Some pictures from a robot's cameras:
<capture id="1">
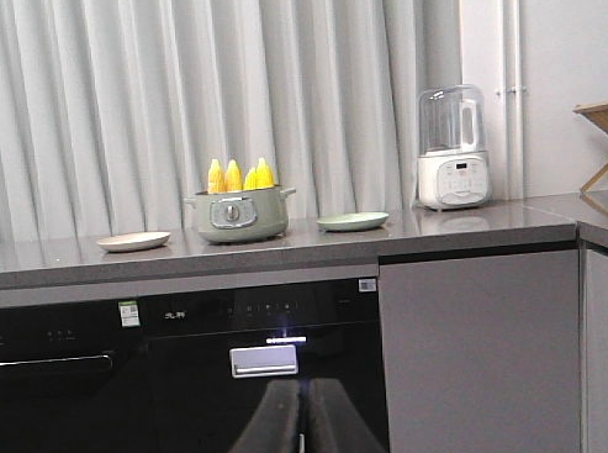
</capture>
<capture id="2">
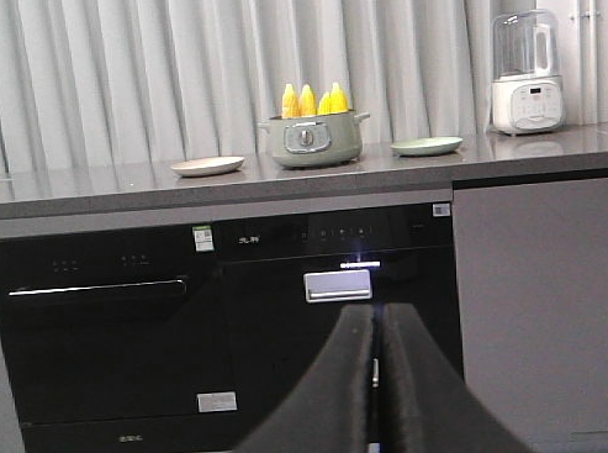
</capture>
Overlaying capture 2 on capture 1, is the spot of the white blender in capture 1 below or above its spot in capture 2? below
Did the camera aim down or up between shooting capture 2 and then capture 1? up
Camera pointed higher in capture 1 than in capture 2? yes
